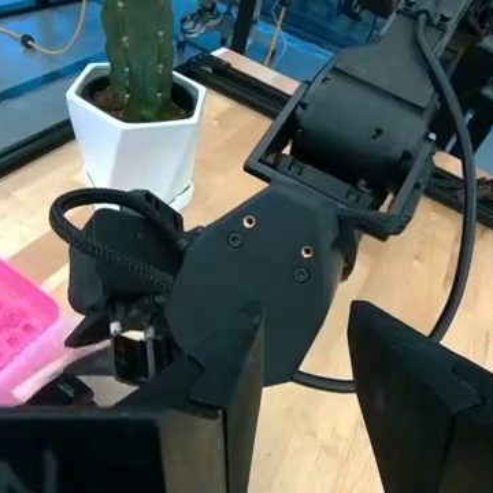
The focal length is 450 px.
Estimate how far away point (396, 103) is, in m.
0.20
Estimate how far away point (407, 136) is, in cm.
19.8
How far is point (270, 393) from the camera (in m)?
0.41
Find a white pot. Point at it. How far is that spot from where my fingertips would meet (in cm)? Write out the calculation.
Where the fingertips would meet: pixel (305, 328), depth ≈ 11.0 cm
White pot: pixel (140, 155), depth ≈ 44.3 cm
Ahead = object depth - fingertip depth = 44.3 - 11.0 = 33.3 cm
Right of the fingertips ≈ -13.4 cm
Down from the fingertips ≈ -11.5 cm
Total distance = √(ahead² + right² + down²) = √(33.3² + (-13.4)² + (-11.5)²) = 37.7 cm
